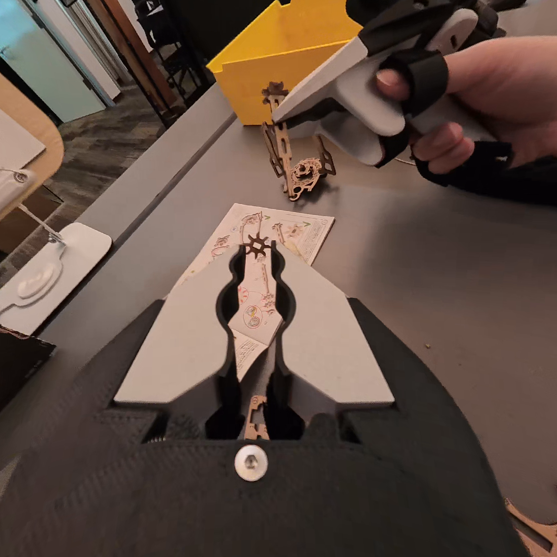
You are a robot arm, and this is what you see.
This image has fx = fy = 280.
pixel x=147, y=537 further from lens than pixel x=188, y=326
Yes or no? no
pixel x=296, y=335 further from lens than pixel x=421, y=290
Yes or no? no
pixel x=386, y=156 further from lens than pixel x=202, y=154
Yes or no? no
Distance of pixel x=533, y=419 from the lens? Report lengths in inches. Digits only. 7.0
